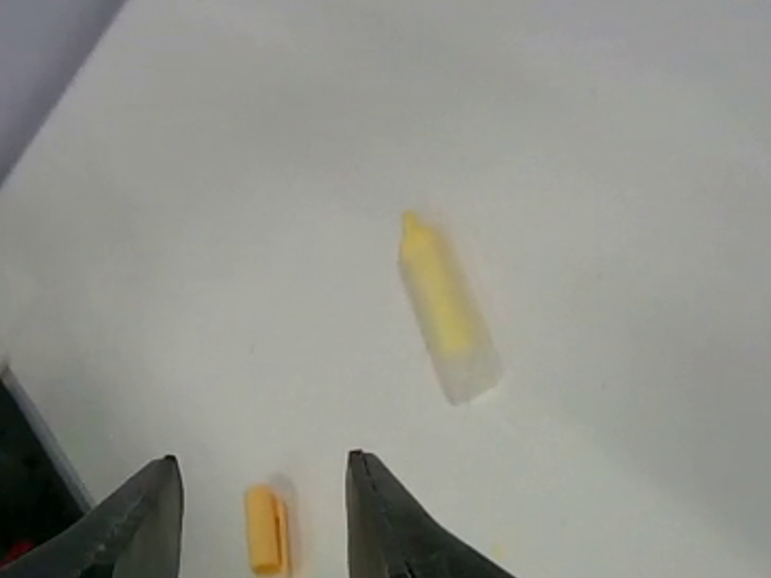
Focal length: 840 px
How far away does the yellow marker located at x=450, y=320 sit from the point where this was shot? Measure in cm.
36.5 centimetres.

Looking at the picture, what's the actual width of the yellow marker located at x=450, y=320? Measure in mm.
28 millimetres.

